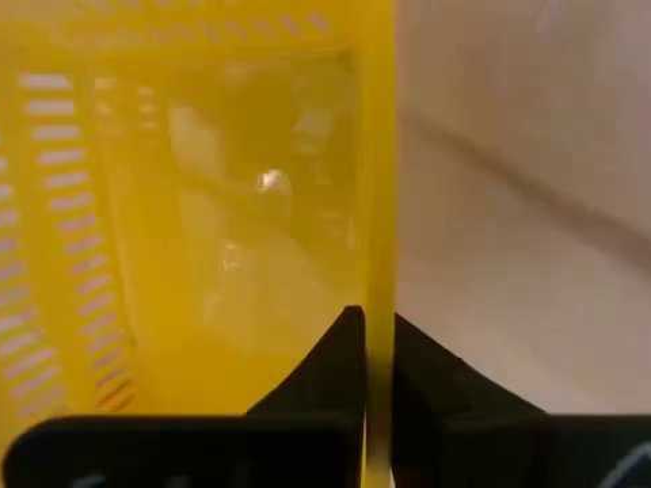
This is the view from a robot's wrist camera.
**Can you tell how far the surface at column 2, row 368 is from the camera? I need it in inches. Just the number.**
5.7

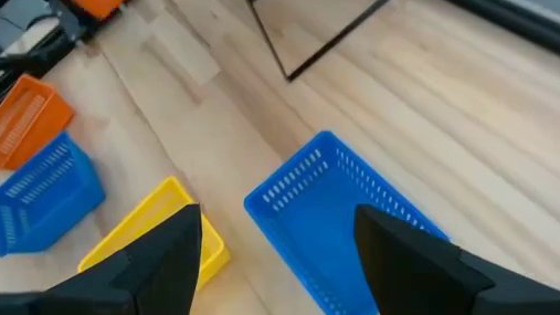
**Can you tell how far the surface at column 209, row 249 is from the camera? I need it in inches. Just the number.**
16.0

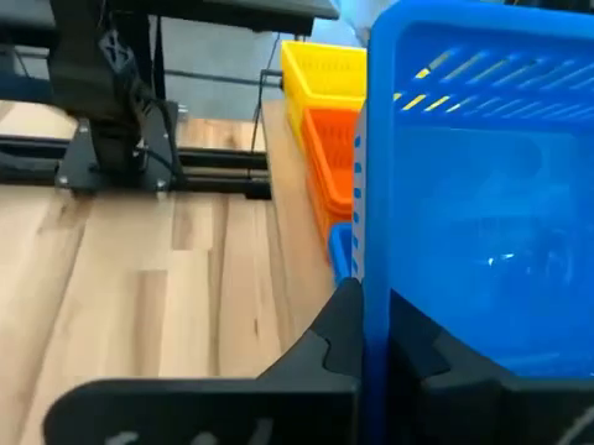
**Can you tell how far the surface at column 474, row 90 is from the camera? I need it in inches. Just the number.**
5.3

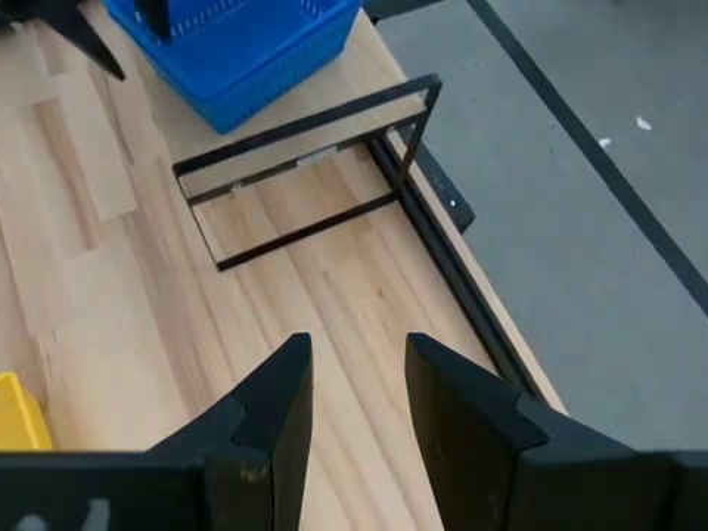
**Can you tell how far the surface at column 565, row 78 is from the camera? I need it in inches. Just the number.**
67.4

